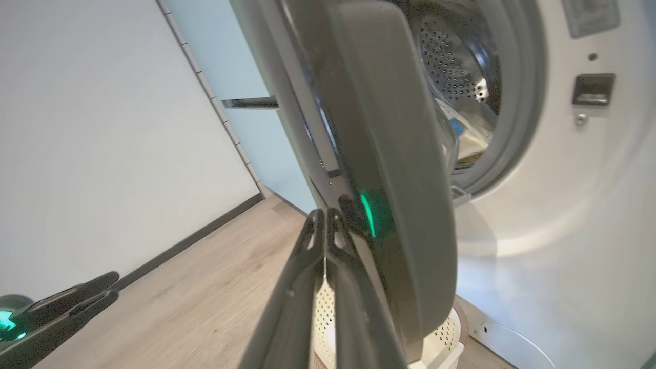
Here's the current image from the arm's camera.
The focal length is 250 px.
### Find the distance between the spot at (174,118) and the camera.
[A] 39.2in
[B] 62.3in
A

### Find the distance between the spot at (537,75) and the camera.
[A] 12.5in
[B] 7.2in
B

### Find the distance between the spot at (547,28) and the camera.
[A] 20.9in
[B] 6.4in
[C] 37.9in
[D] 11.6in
B

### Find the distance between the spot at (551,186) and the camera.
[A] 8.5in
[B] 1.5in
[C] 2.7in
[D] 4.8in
A

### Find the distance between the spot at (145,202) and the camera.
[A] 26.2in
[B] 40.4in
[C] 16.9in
B

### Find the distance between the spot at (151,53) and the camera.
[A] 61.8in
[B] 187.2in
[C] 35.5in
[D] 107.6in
C

